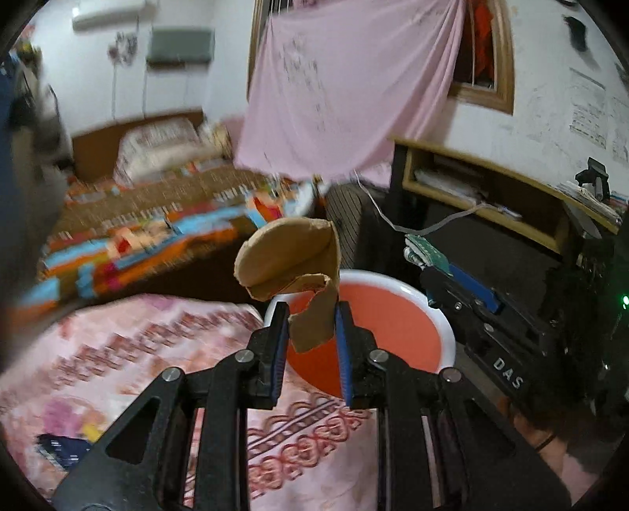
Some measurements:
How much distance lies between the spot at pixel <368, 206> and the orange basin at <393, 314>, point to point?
18.5 inches
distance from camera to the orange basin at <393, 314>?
16.6 inches
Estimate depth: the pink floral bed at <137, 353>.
7.6 inches
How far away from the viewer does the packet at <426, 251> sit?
7.4 inches
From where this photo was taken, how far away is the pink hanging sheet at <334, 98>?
43.5 inches
